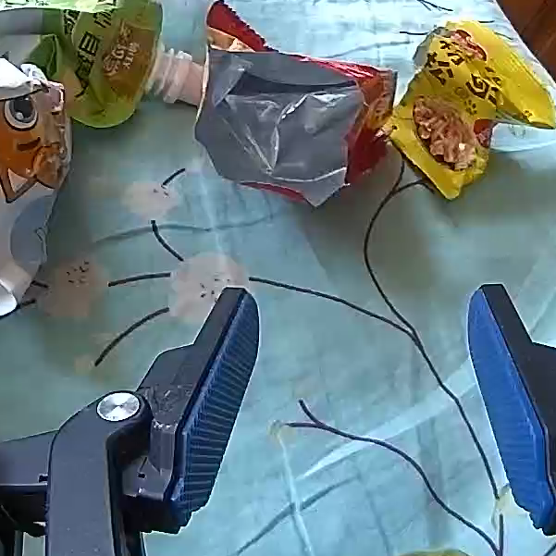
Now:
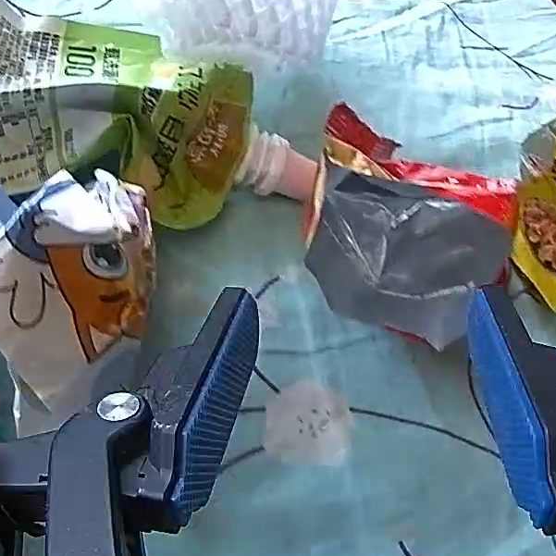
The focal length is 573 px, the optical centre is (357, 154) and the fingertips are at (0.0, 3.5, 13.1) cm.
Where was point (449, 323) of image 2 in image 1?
[327, 186]
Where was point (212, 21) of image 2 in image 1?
out of view
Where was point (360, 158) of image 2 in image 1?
[237, 45]
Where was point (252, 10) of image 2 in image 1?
out of view
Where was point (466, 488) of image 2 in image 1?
[365, 354]
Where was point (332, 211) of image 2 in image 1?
[231, 113]
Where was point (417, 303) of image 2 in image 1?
[308, 183]
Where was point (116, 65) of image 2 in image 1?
out of view
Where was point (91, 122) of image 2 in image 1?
[23, 44]
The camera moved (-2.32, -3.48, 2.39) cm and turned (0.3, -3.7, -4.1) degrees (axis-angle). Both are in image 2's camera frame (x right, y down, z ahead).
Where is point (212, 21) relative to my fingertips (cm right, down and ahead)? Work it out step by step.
Match in image 1: out of view, so can't triangulate
Estimated depth: about 15.4 cm
Right of the camera: about -4.1 cm
Down from the camera: about -3.7 cm
Offset = (right, down, depth) - fingertips = (-4.1, -3.7, 15.4) - (0.0, 3.5, 13.1) = (-4.1, -7.2, 2.3) cm
Is that point where the fingertips would close? no
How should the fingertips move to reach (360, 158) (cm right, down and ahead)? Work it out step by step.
Match in image 1: (237, 45)
Lens distortion: small
Without the rotation = (237, 45) rotated by (-0.3, 3.7, 4.1) degrees = (283, 42)
Disparity in y = 42 - 158 = -116 px
Pixels from centre = 42 - 154 = -112 px
Depth = (focal length * move down - pixels from centre * move ahead) / disparity = (573 * (-3.48) - (-112) * 2.39) / (-116) = (-1994.04 - (-267.68)) / (-116) = -1726.36 / (-116) = 14.9 cm
Right of the camera = (x - centre x) * depth / focal length = (360 - 357) * 14.9 / 573 = 0.1 cm
Down from the camera = (y - centre y) * depth / focal length = (158 - 154) * 14.9 / 573 = 0.1 cm
Offset = (right, down, depth) - fingertips = (0.1, 0.1, 14.9) - (0.0, 3.5, 13.1) = (0.1, -3.4, 1.8) cm
Is that point where the fingertips would close? no
